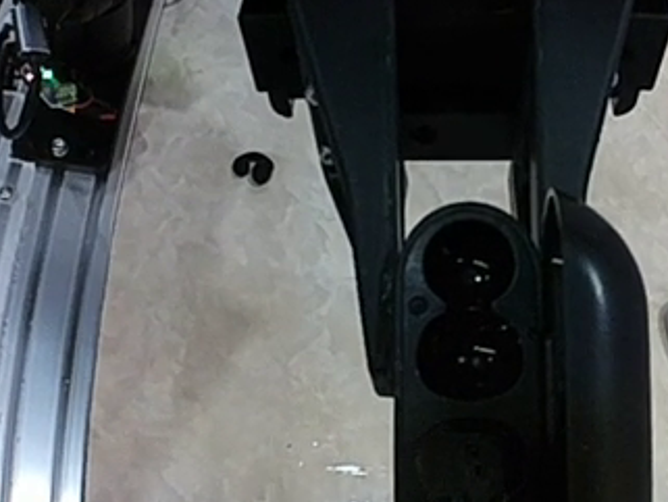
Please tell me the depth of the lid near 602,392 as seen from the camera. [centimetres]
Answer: 8.5 centimeters, roughly.
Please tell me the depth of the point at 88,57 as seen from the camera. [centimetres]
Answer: 43.6 centimeters, roughly.
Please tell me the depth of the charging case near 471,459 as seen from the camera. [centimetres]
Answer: 10.0 centimeters, roughly.
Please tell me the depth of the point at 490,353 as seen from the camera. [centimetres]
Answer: 10.9 centimeters, roughly.
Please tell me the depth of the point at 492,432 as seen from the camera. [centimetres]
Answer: 10.2 centimeters, roughly.
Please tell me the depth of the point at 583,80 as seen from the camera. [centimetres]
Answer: 11.9 centimeters, roughly.
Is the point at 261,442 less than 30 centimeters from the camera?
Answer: No.
